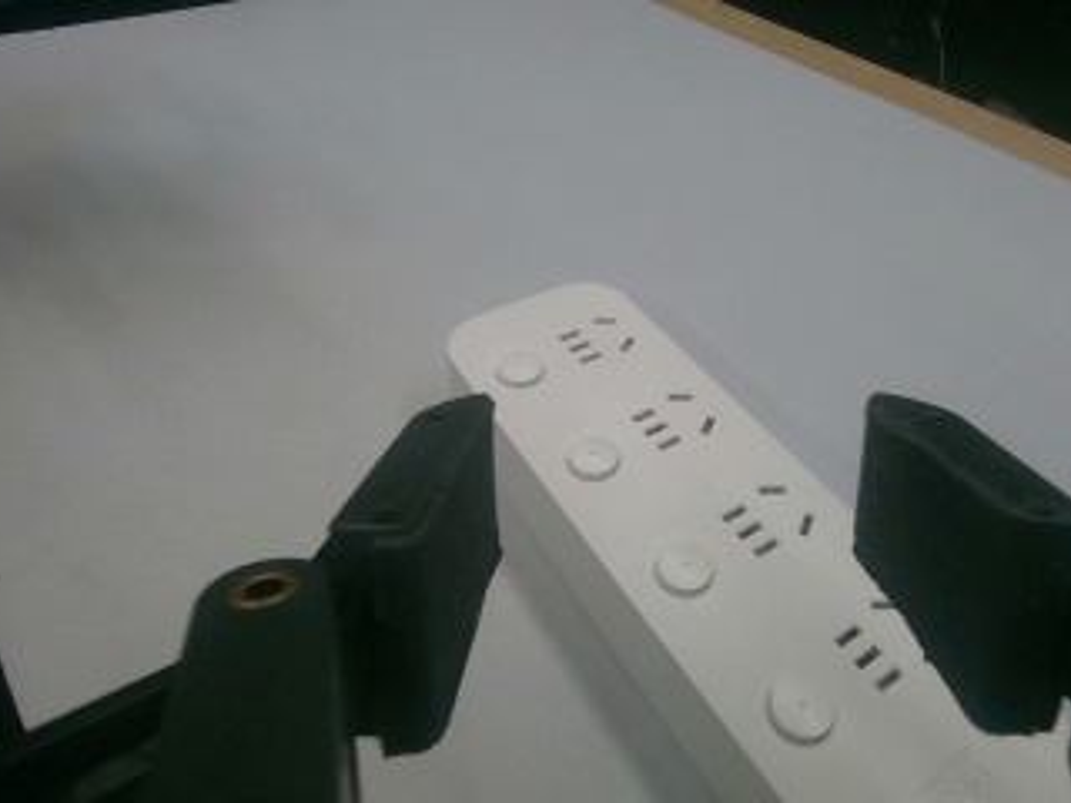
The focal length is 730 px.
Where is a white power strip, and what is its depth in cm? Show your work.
Position in the image: (694, 537)
Opposite edges: (642, 687), (832, 494)
Size in pixels = sqrt((832 - 642)^2 + (687 - 494)^2) = 271 px
Actual size: about 7.4 cm
Distance from the camera = focal length * actual size / size in pixels = 730 * 7.4 / 271 = 19.9 cm
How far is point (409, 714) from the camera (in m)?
0.071
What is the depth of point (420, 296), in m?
0.304
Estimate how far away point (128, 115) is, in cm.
39.3
